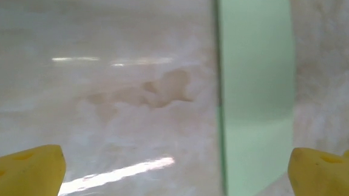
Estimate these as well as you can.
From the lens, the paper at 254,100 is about 22.9 centimeters away.
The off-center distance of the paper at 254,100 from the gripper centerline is 7.4 centimeters right.
